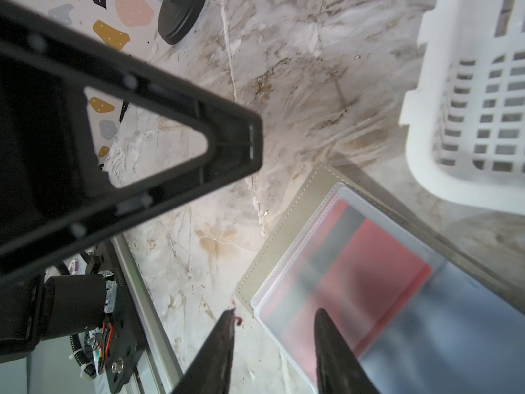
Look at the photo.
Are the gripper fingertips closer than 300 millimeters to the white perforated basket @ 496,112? yep
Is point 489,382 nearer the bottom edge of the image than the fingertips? yep
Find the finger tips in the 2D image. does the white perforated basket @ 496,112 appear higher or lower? higher
